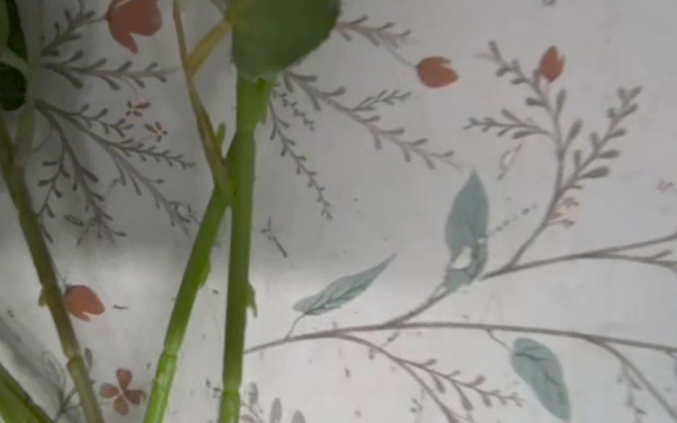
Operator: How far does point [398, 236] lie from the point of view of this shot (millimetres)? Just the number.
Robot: 158
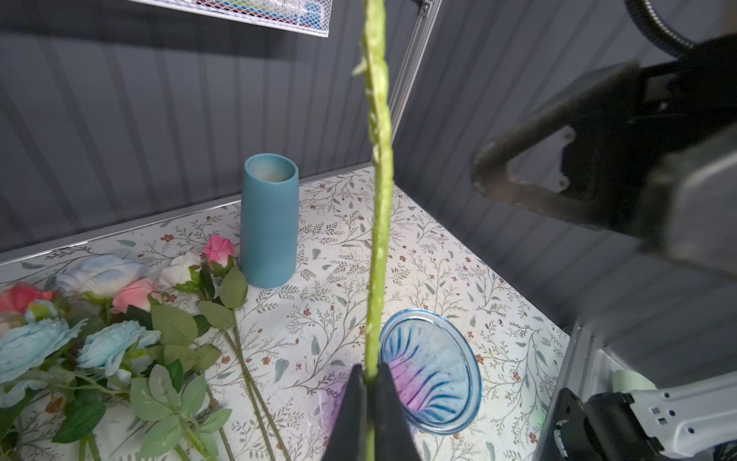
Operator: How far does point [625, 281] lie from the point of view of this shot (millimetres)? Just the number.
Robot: 561
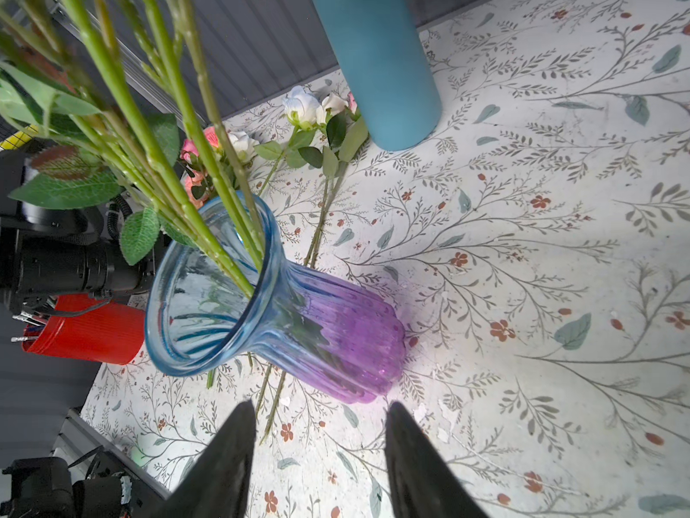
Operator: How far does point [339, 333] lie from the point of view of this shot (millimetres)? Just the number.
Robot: 212
